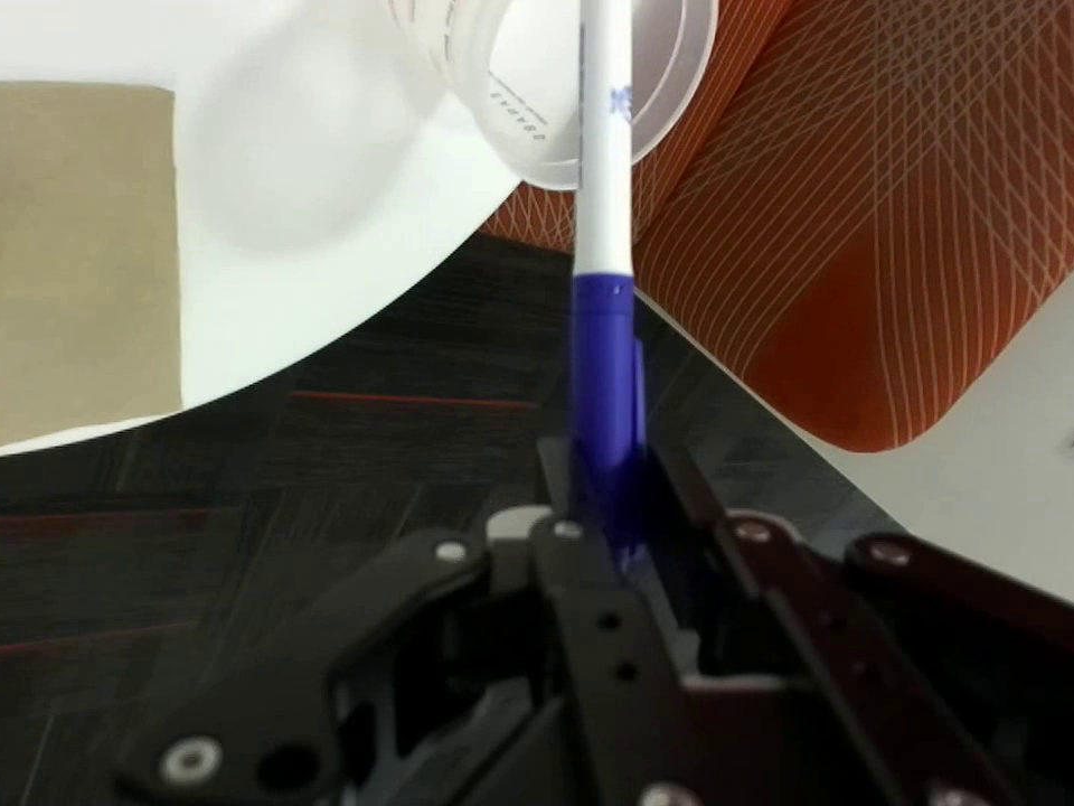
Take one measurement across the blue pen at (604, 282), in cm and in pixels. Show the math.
True size ≈ 1.2 cm
Edges: (573, 282), (633, 282)
Size in the image = 633 - 573 = 60 px
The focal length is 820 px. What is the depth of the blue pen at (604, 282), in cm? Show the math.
Depth = focal length · true size / size in the image = 820 · 1.2 / 60 = 16.4 cm
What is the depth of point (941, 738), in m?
0.08
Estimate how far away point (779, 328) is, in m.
0.82
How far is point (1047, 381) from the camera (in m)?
0.88
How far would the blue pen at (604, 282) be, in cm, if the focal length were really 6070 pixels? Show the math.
Depth = focal length · true size / size in the image = 6070 · 1.2 / 60 = 121.4 cm
